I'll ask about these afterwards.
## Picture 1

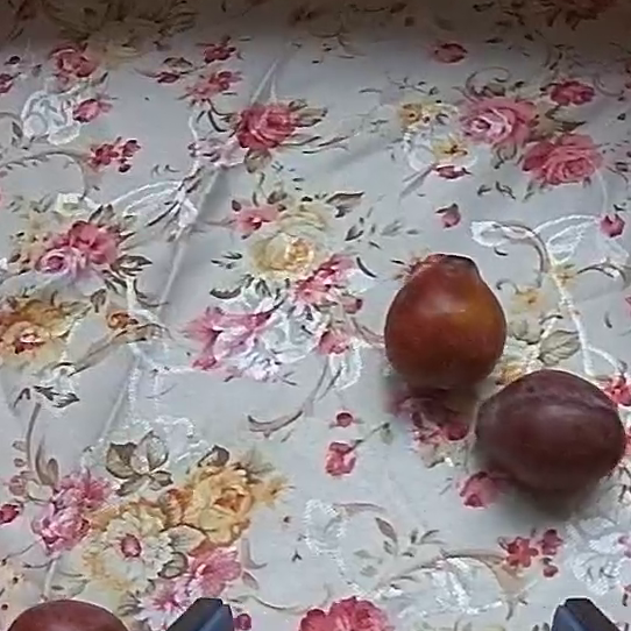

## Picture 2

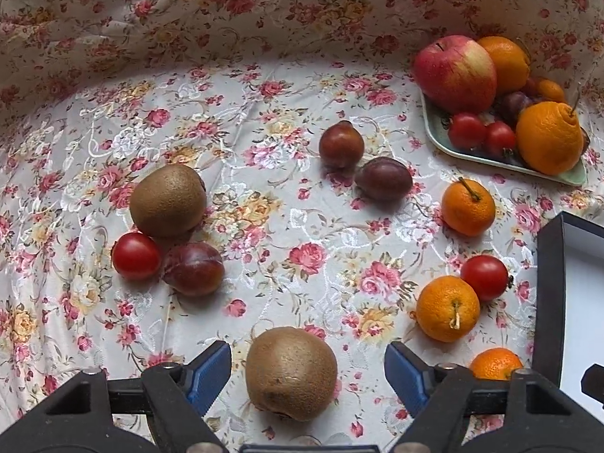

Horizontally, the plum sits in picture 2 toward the left.
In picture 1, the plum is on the right.
